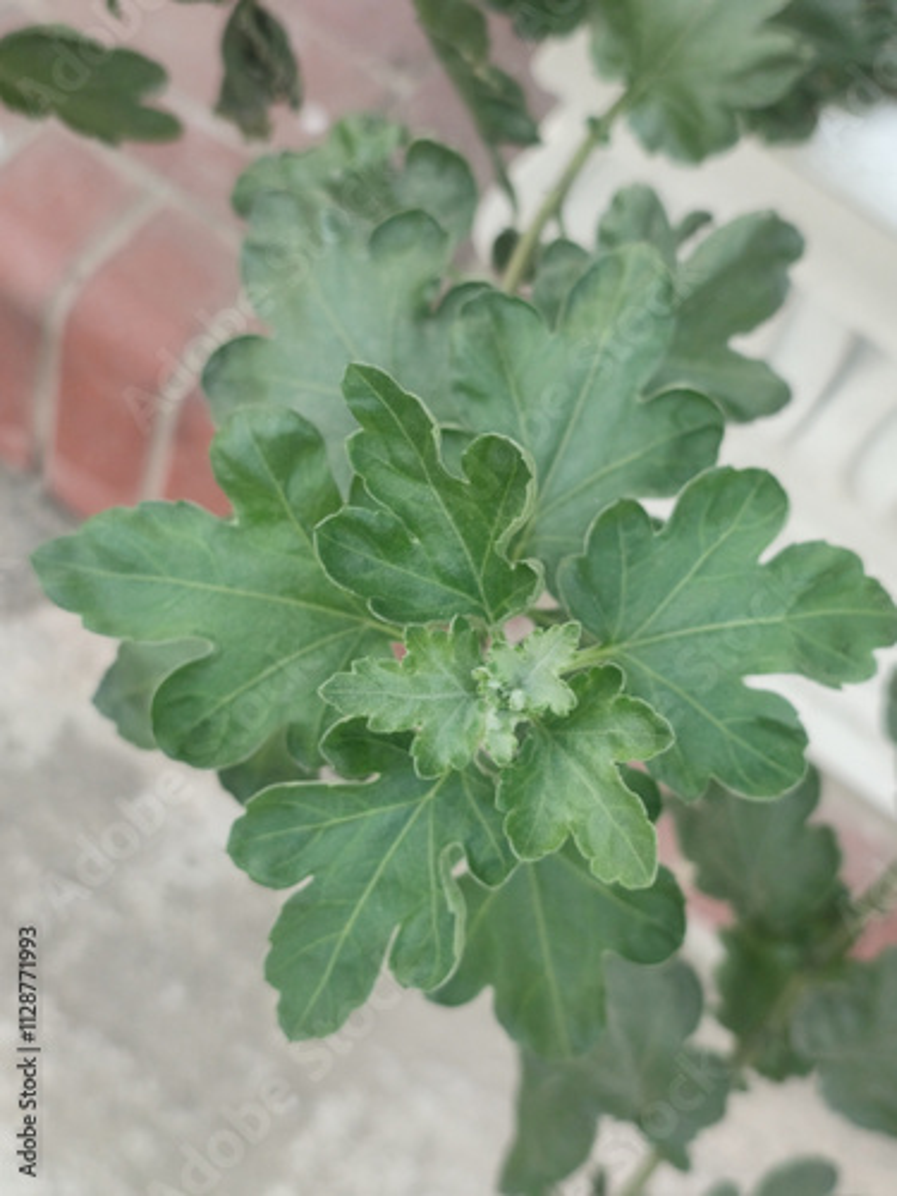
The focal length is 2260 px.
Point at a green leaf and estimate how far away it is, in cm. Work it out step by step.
Pixel: (226, 592)
Endpoints: (226, 429), (226, 764)
Apparent span = 764 - 429 = 335 px
True span ≈ 5.3 cm
Distance from the camera = focal length · true span / apparent span = 2260 · 5.3 / 335 = 35.8 cm
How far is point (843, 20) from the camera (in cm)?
42.8
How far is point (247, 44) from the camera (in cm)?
41.8
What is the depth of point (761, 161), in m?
0.481
